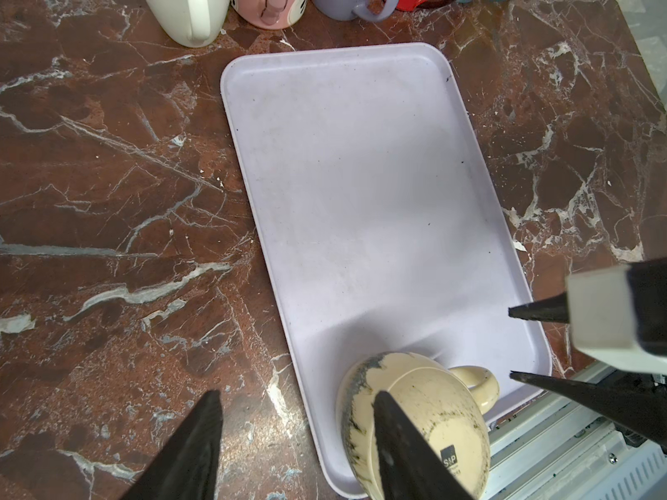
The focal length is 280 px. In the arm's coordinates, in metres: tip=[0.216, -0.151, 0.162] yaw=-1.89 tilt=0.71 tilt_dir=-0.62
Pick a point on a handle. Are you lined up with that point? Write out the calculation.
Handle: pixel (476, 377)
Going straight down, the gripper lands at: (254, 351)
Error right in the picture ≈ 0.172 m
Error up in the picture ≈ -0.019 m
Picture right, in the arm's axes = (cos(yaw), sin(yaw)) = (cos(-1.89), sin(-1.89)) = (-0.314, -0.949)
Picture up, in the arm's axes = (-sin(yaw), cos(yaw)) = (0.949, -0.314)
Move = error right × picture right + error up × picture up = 0.172 × (-0.314, -0.949) + (-0.019) × (0.949, -0.314) = (-0.072, -0.157) m
Target = tip + move = (0.216, -0.151) + (-0.072, -0.157) = (0.144, -0.308) m
Length of the move = √((-0.072)² + (-0.157)²) = 0.173 m
Lined up (within 0.02 m)? 0.173 ≥ 0.02, so no
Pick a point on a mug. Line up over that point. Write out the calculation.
Mug: pixel (443, 398)
Going straight down, the gripper lands at: (254, 351)
Error right in the picture ≈ 0.115 m
Error up in the picture ≈ -0.022 m
Picture right, in the arm's axes = (cos(yaw), sin(yaw)) = (cos(-1.89), sin(-1.89)) = (-0.314, -0.949)
Picture up, in the arm's axes = (-sin(yaw), cos(yaw)) = (0.949, -0.314)
Move = error right × picture right + error up × picture up = 0.115 × (-0.314, -0.949) + (-0.022) × (0.949, -0.314) = (-0.057, -0.102) m
Target = tip + move = (0.216, -0.151) + (-0.057, -0.102) = (0.159, -0.253) m
Length of the move = √((-0.057)² + (-0.102)²) = 0.117 m
Lined up already (within 0.02 m)? 0.117 ≥ 0.02, so no
